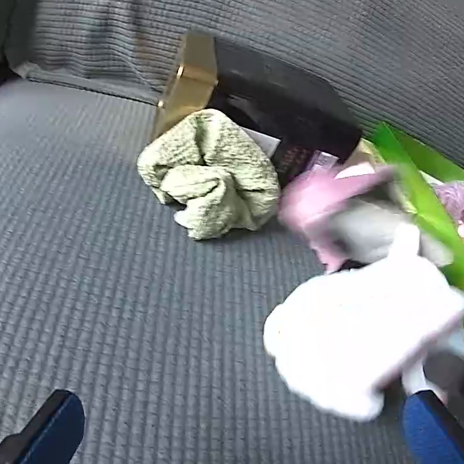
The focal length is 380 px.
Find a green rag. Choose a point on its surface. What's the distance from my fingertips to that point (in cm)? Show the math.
Where the fingertips would meet: pixel (247, 384), depth ~ 13.1 cm
Green rag: pixel (203, 163), depth ~ 26.4 cm
Ahead = object depth - fingertip depth = 26.4 - 13.1 = 13.3 cm
Right of the fingertips ~ -3.1 cm
Down from the fingertips ~ -12.1 cm
Total distance = sqrt(ahead**2 + right**2 + down**2) = sqrt(13.3**2 + (-3.1)**2 + (-12.1)**2) = 18.2 cm
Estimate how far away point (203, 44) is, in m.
0.280
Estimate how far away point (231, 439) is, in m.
0.191
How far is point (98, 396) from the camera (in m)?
0.174
